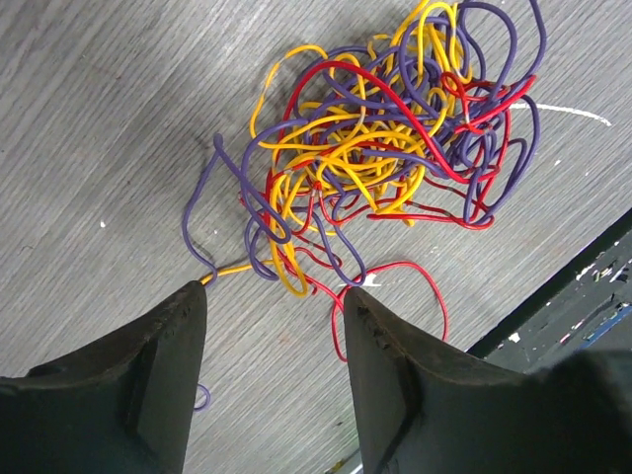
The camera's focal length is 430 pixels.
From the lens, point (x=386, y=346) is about 0.090 meters away.
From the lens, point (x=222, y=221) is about 0.180 meters away.
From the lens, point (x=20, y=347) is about 0.176 meters away.
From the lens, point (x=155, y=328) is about 0.096 meters away.
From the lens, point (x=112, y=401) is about 0.060 meters away.
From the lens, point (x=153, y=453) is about 0.079 meters away.
